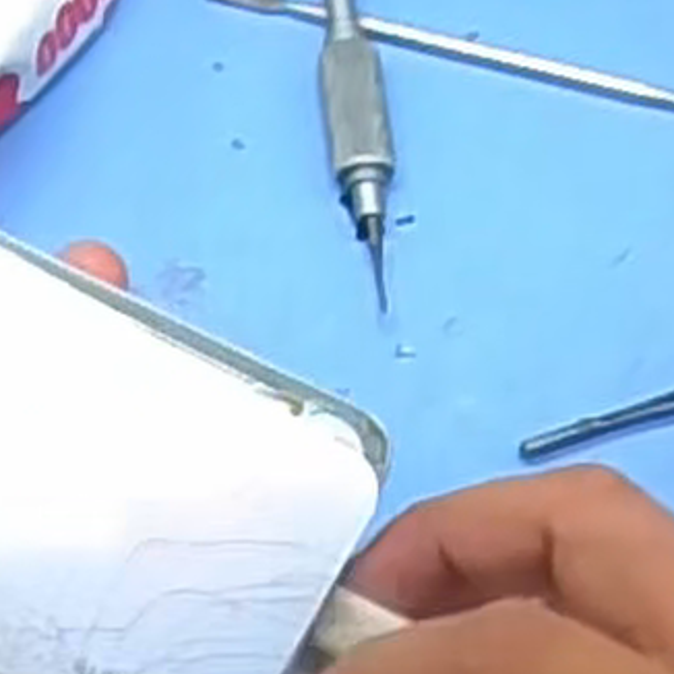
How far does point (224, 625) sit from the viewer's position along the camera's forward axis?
0.942 ft

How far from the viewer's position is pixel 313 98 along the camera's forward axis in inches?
16.63

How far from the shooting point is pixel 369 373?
1.292 ft

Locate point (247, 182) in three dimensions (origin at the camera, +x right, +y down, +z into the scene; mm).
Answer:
(-23, -39, 417)

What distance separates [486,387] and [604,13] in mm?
109

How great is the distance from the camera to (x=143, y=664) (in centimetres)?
28.6

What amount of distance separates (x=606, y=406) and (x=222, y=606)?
13.4cm

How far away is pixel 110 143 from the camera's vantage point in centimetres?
42.1

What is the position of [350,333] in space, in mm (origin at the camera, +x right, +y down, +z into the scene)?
(3, -1, 398)

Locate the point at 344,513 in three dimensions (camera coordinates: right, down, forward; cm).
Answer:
(0.1, 3.2, 29.4)

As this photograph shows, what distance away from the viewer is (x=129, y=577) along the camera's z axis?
288 millimetres

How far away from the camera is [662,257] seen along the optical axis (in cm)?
40.1

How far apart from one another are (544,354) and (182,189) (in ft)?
0.334

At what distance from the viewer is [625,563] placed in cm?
27.8

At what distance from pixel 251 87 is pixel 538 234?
8.5 cm

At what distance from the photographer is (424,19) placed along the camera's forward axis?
42.8 centimetres

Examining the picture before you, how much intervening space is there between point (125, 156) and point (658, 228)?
0.450 feet
